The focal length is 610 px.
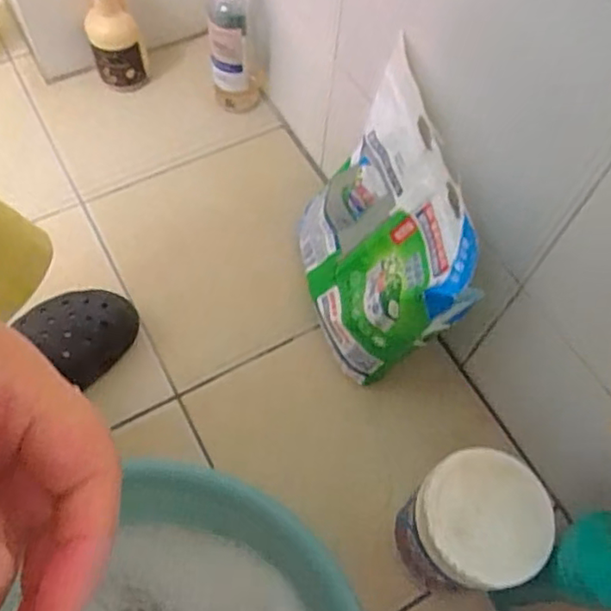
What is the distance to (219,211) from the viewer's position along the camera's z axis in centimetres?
83.4

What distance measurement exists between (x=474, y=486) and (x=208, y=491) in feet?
0.710

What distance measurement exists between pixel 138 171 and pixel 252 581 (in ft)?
1.909

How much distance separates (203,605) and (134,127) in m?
0.664

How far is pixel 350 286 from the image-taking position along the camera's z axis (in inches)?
25.74

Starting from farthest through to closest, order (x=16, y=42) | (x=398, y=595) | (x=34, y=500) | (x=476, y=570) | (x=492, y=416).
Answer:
(x=16, y=42) → (x=492, y=416) → (x=398, y=595) → (x=476, y=570) → (x=34, y=500)

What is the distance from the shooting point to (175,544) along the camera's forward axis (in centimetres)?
55.4

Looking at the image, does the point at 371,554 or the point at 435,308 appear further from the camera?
the point at 371,554

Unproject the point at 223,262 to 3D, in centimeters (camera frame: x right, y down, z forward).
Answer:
(-10.8, -5.7, 79.8)

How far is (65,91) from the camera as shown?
3.046ft

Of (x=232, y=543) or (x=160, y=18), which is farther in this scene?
(x=160, y=18)

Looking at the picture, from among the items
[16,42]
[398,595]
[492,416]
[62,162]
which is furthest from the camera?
[16,42]

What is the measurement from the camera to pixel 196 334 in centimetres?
73.9

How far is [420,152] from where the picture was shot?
1.820 feet

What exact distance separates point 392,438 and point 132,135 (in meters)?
0.579

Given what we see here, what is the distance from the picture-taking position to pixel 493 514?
1.532 ft

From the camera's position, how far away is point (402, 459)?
25.63 inches

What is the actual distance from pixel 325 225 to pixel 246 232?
0.520 ft

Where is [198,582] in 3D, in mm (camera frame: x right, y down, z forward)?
(-96, 249, 545)

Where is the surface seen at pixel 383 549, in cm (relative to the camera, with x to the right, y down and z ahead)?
(7.9, 24.7, 61.5)

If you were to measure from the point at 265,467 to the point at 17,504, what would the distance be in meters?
0.499

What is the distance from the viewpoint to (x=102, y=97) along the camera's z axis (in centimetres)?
92.2

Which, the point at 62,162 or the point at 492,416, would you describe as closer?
the point at 492,416
